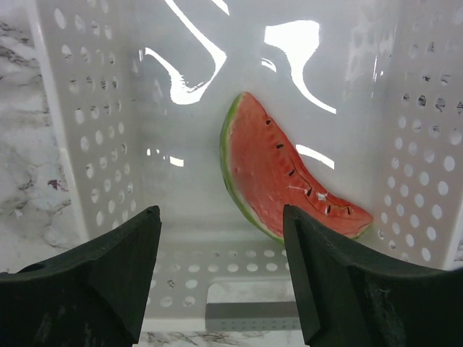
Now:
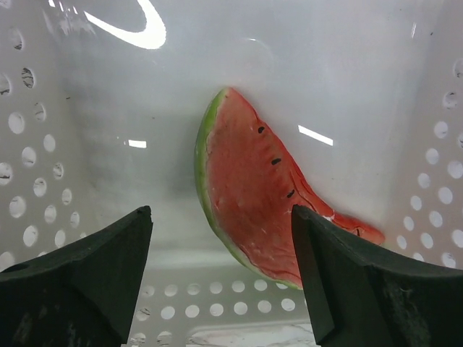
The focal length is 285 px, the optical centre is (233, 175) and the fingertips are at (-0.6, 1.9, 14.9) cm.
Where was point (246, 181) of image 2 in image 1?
[257, 158]
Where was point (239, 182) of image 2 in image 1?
[252, 158]
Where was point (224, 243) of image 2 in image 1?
[239, 205]
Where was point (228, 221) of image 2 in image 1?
[243, 186]
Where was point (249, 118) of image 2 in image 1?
[260, 113]
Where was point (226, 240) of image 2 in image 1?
[242, 201]
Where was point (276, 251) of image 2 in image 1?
[279, 214]
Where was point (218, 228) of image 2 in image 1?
[236, 190]
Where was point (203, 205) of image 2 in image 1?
[224, 172]
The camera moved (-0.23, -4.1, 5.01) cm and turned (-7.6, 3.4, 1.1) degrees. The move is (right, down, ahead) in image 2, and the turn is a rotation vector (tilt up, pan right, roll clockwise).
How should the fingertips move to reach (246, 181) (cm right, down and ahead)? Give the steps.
In image 1: (257, 158)
Lens distortion: small
Without the rotation = (257, 158) rotated by (7.6, -3.4, -1.1) degrees = (240, 119)
Shift in y = 119 - 181 = -62 px
Pixels from centre = 119 - 175 = -56 px
Depth = (focal length × move down - pixels from centre × move ahead) / shift = (285 × (-4.1) - (-56) × 5.01) / (-62) = (-1168.5 - (-280.56)) / (-62) = -887.94 / (-62) = 14.3 cm
Right of the camera = (x - centre x) × depth / focal length = (246 - 233) × 14.3 / 285 = 0.7 cm
Down from the camera = (y - centre y) × depth / focal length = (181 - 175) × 14.3 / 285 = 0.3 cm
From the fingertips = (right, down, depth) - fingertips = (0.7, 0.3, 14.3) - (-0.6, 1.9, 14.9) = (1.3, -1.6, -0.6) cm
Between the fingers? maybe
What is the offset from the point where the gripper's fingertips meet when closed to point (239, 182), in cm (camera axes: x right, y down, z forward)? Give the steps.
In image 1: (252, 158)
Lens distortion: small
Without the rotation = (252, 158) rotated by (7.6, -3.4, -1.1) degrees = (235, 119)
Shift in y = 119 - 182 = -63 px
Pixels from centre = 119 - 175 = -56 px
Depth = (focal length × move down - pixels from centre × move ahead) / shift = (285 × (-4.1) - (-56) × 5.01) / (-63) = (-1168.5 - (-280.56)) / (-63) = -887.94 / (-63) = 14.1 cm
Right of the camera = (x - centre x) × depth / focal length = (239 - 233) × 14.1 / 285 = 0.3 cm
Down from the camera = (y - centre y) × depth / focal length = (182 - 175) × 14.1 / 285 = 0.3 cm
From the fingertips = (right, down, depth) - fingertips = (0.3, 0.3, 14.1) - (-0.6, 1.9, 14.9) = (0.9, -1.6, -0.8) cm
Between the fingers? maybe
